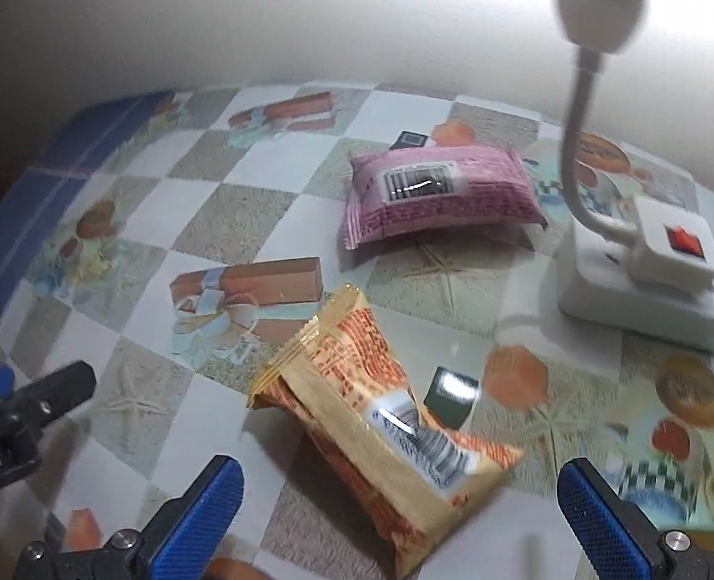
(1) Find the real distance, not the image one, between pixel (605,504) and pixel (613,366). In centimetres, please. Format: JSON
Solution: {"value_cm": 10.2}
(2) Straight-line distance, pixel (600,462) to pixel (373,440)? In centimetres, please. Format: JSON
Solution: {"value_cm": 10.5}
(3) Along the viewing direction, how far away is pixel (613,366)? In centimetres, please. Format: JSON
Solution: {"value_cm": 15.0}
